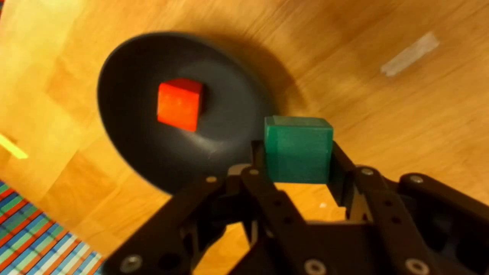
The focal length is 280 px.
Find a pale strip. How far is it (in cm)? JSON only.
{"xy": [410, 53], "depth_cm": 22.8}
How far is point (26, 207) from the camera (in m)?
0.742
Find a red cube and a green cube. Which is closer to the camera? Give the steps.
Red cube: pixel (178, 107), depth ≈ 29.0 cm
Green cube: pixel (299, 144), depth ≈ 15.1 cm
Comparison: 15.1 < 29.0
Closer: green cube
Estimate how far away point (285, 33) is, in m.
0.248
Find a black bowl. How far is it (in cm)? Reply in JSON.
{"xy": [224, 109], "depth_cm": 30.6}
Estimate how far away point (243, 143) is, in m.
0.317
